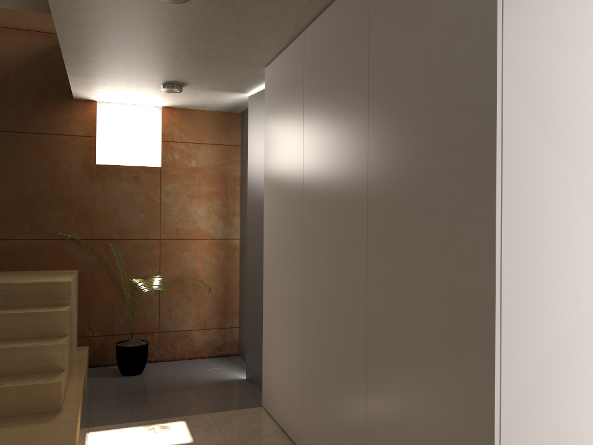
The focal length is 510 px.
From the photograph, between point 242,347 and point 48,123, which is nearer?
point 48,123

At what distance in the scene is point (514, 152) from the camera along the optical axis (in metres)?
1.55

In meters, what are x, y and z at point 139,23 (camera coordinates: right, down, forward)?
(-0.91, -1.15, 2.98)

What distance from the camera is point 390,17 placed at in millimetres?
2105

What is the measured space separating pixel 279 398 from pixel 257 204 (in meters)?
1.65

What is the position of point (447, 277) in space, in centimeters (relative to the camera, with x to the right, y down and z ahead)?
(51, 19, 174)

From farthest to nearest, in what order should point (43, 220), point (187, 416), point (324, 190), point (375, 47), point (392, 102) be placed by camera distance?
point (43, 220) > point (187, 416) > point (324, 190) > point (375, 47) > point (392, 102)

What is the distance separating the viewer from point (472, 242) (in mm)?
1622

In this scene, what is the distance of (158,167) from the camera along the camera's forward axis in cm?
507

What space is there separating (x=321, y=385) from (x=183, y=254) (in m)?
2.77

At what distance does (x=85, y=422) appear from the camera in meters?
3.52

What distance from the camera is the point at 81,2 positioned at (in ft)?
8.85

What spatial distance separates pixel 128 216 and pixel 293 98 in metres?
2.50

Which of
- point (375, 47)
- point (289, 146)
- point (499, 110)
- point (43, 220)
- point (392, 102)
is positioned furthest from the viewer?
point (43, 220)

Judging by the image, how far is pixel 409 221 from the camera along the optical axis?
1961 millimetres

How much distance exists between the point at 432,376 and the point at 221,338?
3.74 metres

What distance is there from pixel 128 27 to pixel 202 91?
4.84 feet

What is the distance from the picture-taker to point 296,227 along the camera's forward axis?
3.13 meters

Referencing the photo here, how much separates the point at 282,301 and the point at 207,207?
2162 mm

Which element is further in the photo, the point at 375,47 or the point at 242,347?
the point at 242,347

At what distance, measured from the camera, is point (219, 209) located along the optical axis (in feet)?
17.3

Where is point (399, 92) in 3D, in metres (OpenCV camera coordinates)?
(0.41, -0.51, 2.03)
